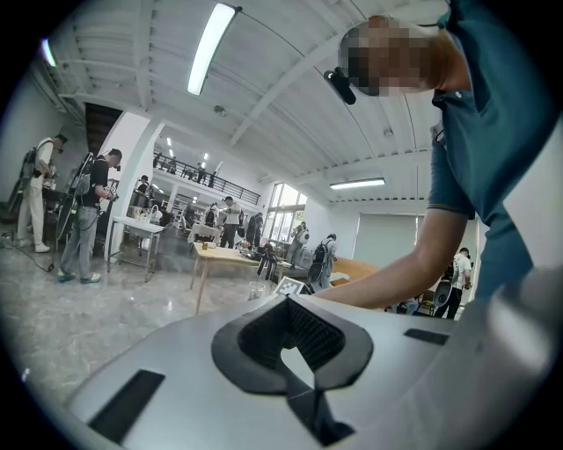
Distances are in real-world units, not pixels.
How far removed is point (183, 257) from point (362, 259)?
14.389ft

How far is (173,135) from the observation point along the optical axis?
319.6cm

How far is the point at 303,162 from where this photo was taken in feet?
8.825

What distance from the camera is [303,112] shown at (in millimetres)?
1472

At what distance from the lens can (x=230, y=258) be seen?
1.450m

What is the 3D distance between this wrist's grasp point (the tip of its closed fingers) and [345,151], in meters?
2.570

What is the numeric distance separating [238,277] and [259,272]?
4.592 feet

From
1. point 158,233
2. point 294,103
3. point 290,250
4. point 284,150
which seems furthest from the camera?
point 290,250

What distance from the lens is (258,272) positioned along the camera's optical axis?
1673 mm

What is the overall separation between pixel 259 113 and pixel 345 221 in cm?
362.7

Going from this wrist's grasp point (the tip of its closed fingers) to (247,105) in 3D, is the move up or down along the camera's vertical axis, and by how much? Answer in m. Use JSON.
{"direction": "up", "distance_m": 1.798}

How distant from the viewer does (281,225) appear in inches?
199.90

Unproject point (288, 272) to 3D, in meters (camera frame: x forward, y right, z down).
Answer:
(3.409, 0.149, 1.229)

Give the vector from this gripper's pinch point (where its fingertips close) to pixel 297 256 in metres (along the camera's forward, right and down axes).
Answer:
(3.885, 0.461, 0.882)

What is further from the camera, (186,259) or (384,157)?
(186,259)

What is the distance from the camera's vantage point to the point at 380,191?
2.822 metres

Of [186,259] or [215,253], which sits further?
[186,259]

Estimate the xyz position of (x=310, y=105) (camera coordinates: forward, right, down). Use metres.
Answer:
(1.348, 0.366, -1.546)

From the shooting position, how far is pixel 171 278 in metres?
1.731

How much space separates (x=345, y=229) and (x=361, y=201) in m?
0.989

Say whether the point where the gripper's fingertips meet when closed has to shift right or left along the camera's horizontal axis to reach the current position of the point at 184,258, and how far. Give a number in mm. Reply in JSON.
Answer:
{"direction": "left", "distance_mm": 1849}

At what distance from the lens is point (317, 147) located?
2122 mm

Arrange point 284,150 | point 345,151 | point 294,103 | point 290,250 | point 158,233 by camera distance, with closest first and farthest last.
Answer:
point 294,103 → point 158,233 → point 345,151 → point 284,150 → point 290,250

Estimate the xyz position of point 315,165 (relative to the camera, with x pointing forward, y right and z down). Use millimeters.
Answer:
(2711, 717, -1314)

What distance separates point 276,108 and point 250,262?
2.131m

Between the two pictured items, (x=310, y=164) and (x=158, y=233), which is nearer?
(x=158, y=233)

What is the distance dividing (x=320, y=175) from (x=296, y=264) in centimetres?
268.5
